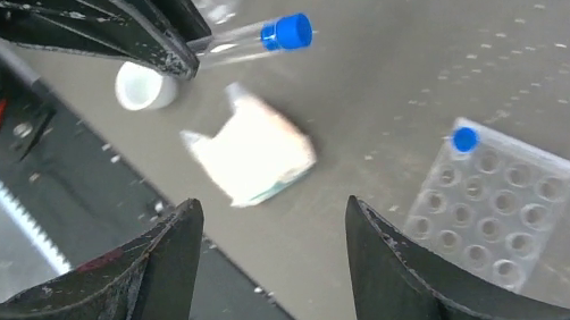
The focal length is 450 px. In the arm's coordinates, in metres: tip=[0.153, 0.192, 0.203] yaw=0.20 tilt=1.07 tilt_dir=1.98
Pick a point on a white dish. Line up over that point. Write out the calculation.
White dish: at (143, 85)
Where the gripper would land: (372, 214)
Offset right in the image ≈ -0.189 m
Offset up in the image ≈ 0.110 m
Image right, in the arm's axes = (cos(yaw), sin(yaw)) = (cos(0.20), sin(0.20)) = (0.980, 0.199)
Image up, in the arm's axes = (-sin(yaw), cos(yaw)) = (-0.199, 0.980)
Move = offset right × image right + offset up × image up = -0.189 × (0.980, 0.199) + 0.110 × (-0.199, 0.980) = (-0.207, 0.070) m
New position = tip + move = (0.153, 0.192) + (-0.207, 0.070) = (-0.054, 0.262) m
Length of the move = √((-0.207)² + 0.070²) = 0.219 m
Lined up before moving (within 0.02 m)? 0.219 ≥ 0.02, so no
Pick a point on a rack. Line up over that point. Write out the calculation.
Rack: at (495, 207)
Where the gripper would land: (372, 214)
Offset right in the image ≈ 0.084 m
Offset up in the image ≈ 0.004 m
Image right, in the arm's axes = (cos(yaw), sin(yaw)) = (cos(0.20), sin(0.20)) = (0.980, 0.199)
Image up, in the arm's axes = (-sin(yaw), cos(yaw)) = (-0.199, 0.980)
Move = offset right × image right + offset up × image up = 0.084 × (0.980, 0.199) + 0.004 × (-0.199, 0.980) = (0.082, 0.021) m
New position = tip + move = (0.153, 0.192) + (0.082, 0.021) = (0.235, 0.213) m
Length of the move = √(0.082² + 0.021²) = 0.085 m
Lined up before moving (within 0.02 m)? 0.085 ≥ 0.02, so no
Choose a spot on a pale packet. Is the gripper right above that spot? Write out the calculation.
Pale packet: at (251, 153)
Where the gripper would land: (372, 214)
Offset right in the image ≈ -0.084 m
Offset up in the image ≈ 0.045 m
Image right, in the arm's axes = (cos(yaw), sin(yaw)) = (cos(0.20), sin(0.20)) = (0.980, 0.199)
Image up, in the arm's axes = (-sin(yaw), cos(yaw)) = (-0.199, 0.980)
Move = offset right × image right + offset up × image up = -0.084 × (0.980, 0.199) + 0.045 × (-0.199, 0.980) = (-0.091, 0.027) m
New position = tip + move = (0.153, 0.192) + (-0.091, 0.027) = (0.062, 0.219) m
Length of the move = √((-0.091)² + 0.027²) = 0.095 m
Lined up (within 0.02 m)? 0.095 ≥ 0.02, so no
